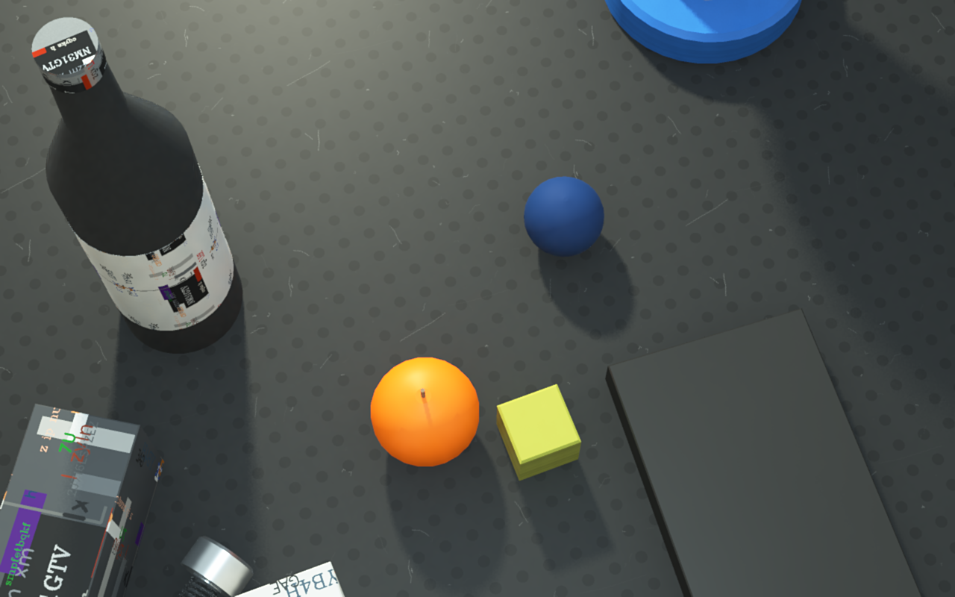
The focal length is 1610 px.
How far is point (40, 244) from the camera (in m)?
1.02
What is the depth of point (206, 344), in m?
0.99
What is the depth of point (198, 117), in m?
1.06
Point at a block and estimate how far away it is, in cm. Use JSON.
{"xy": [538, 432], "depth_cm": 93.5}
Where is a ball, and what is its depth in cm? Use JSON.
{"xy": [564, 216], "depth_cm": 97.6}
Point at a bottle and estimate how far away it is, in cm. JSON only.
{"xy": [136, 198], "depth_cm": 81.3}
